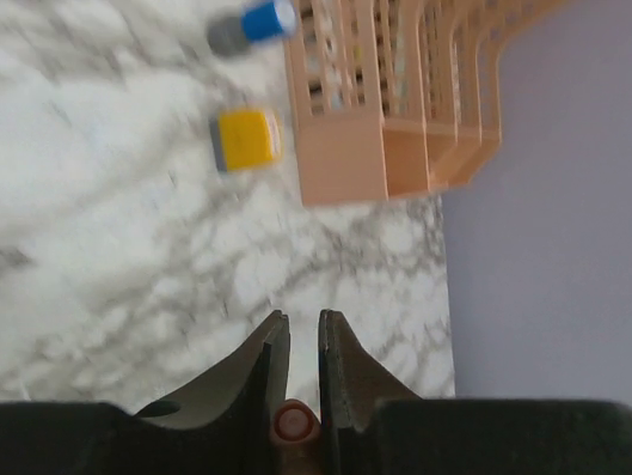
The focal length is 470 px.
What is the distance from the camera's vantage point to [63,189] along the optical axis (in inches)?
10.50

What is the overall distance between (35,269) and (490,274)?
0.594m

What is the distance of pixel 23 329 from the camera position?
247 mm

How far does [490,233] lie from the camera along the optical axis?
26.56 inches

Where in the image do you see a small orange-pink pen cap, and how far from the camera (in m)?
[294,437], 0.103 m

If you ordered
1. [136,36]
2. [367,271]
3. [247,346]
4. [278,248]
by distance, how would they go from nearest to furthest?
[247,346]
[136,36]
[278,248]
[367,271]

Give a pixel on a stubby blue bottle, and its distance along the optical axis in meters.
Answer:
[255,24], 0.328 meters

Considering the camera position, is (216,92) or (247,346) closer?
(247,346)

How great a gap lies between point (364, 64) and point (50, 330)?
0.288m

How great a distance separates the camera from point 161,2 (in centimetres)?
32.3

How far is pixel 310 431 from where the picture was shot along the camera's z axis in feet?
0.339

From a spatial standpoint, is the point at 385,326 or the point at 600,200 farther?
the point at 600,200

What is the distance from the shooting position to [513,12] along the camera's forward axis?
575mm

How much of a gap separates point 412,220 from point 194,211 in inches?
13.73

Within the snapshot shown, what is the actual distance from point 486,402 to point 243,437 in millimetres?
43

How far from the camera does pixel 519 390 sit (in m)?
0.681

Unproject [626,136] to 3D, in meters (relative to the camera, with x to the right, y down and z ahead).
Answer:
(0.376, -0.121, 0.559)

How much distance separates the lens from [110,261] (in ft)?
0.941

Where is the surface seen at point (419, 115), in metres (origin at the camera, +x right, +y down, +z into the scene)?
(0.096, -0.112, 0.436)
